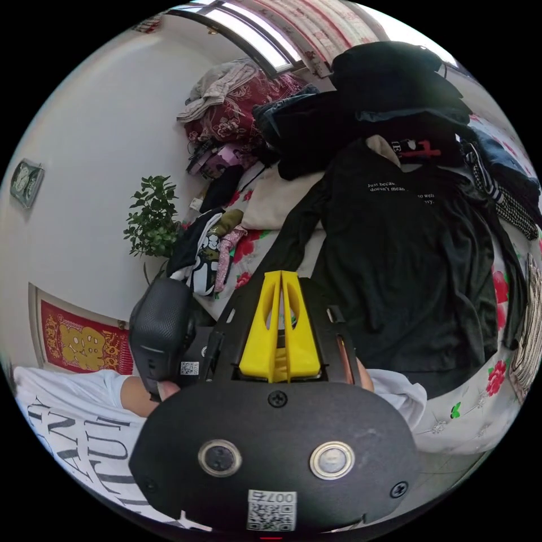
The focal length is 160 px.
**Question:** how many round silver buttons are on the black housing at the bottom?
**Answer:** Two

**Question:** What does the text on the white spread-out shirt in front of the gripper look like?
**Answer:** That shirt is black, with small white lettering.

**Question:** In this image, which is closer: the surface at column 234, row 205 or the surface at column 398, row 248?
**Answer:** the surface at column 398, row 248

**Question:** Which of the surface at column 287, row 196 and the surface at column 241, row 150 is at the greater distance from the camera?
**Answer:** the surface at column 241, row 150

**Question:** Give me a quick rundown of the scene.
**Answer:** A gripper with yellow fingers faces a bed covered in clothes, with a dark long-sleeved top spread out in front and piles of folded garments behind it. A leafy green plant stands by a pale wall on the left, and there's a window at the top.

**Question:** Less than 2 meters between the lens and the leafy potted plant located at column 151, row 215?
**Answer:** yep

**Question:** Relative to the surface at column 394, row 234, how far back does the surface at column 272, row 262 sit (m)?
**Answer:** ~0.188 meters

